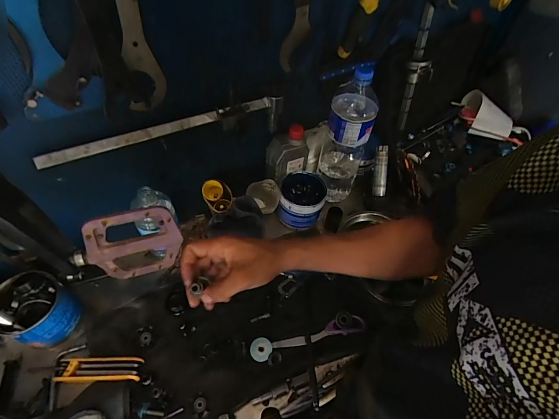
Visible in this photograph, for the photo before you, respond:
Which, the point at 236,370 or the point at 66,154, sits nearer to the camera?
the point at 66,154

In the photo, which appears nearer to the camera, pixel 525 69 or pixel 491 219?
pixel 491 219

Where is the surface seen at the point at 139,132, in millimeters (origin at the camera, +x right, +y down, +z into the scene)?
(-218, -121, 480)

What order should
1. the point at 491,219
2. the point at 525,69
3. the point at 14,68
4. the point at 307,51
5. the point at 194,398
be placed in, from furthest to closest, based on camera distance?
the point at 525,69 > the point at 307,51 > the point at 194,398 > the point at 14,68 > the point at 491,219

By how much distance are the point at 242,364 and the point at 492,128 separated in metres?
0.807

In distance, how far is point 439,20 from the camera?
610mm

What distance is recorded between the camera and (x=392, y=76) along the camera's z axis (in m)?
0.715

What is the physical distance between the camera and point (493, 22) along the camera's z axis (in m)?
0.728

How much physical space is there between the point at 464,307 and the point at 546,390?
74mm

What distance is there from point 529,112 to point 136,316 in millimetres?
1042

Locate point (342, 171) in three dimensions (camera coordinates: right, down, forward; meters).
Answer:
(0.151, -0.091, 0.742)

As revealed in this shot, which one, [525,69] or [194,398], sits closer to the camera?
[194,398]

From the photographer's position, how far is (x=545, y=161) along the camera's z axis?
233mm

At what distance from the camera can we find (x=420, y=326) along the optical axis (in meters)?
0.338

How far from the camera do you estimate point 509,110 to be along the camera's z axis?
0.813 metres

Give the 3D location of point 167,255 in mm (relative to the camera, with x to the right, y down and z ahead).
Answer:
(-137, 57, 376)

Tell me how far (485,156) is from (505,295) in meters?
0.707

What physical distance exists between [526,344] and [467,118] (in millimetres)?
782

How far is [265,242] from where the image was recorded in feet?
1.346

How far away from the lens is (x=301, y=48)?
541 mm

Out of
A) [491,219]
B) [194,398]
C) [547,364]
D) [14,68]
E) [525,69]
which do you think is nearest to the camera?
[547,364]

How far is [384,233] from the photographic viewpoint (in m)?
0.428

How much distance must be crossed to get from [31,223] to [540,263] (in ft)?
1.255
